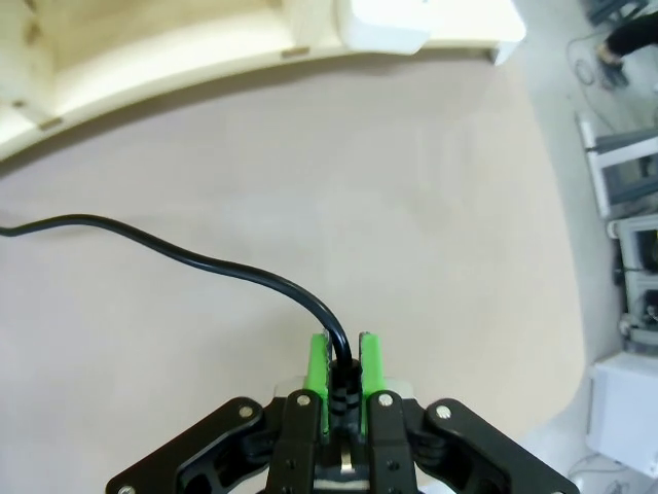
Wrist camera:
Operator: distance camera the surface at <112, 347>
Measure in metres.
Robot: The camera is 0.271 m from the surface at <112, 347>.
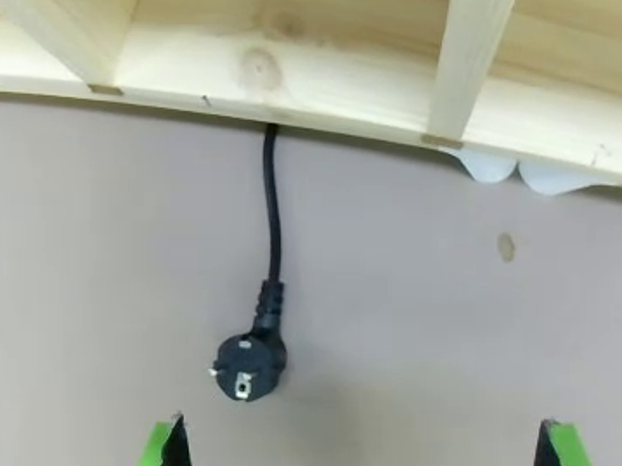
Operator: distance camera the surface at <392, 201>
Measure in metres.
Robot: The camera is 0.366 m from the surface at <392, 201>.
